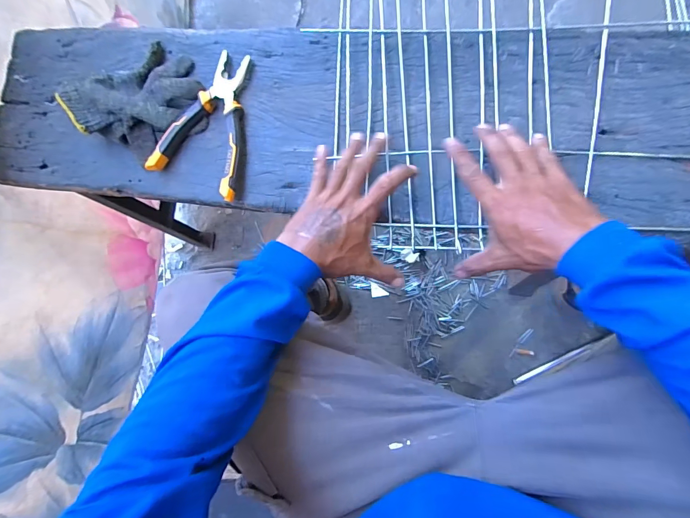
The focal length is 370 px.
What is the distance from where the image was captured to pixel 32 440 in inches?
20.83

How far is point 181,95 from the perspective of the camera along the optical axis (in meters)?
0.483

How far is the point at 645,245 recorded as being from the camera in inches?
10.73

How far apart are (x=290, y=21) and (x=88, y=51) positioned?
20.75 inches

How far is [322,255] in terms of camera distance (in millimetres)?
368

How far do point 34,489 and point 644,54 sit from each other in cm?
97.3

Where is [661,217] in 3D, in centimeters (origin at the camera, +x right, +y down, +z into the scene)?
(33.5, -4.4, 39.0)

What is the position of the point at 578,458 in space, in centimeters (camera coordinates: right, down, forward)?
(21.0, 17.9, 33.0)

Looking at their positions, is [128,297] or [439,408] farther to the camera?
[128,297]

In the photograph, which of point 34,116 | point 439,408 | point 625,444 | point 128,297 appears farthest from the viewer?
point 128,297

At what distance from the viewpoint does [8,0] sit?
0.590 meters

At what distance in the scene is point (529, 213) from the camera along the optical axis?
1.089 feet

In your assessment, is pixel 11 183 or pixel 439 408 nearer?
pixel 439 408

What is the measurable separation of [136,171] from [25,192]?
27.1 cm

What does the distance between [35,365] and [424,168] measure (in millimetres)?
639

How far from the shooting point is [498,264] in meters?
0.371

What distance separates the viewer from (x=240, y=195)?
19.30 inches

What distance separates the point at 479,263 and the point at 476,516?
22.7 cm

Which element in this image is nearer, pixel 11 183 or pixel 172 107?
pixel 172 107

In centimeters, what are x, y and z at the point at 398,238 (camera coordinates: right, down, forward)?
(12.1, -4.7, 84.0)

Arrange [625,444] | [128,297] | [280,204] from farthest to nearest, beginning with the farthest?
[128,297] → [280,204] → [625,444]

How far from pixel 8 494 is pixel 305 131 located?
63.0 cm

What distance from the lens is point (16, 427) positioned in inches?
19.95
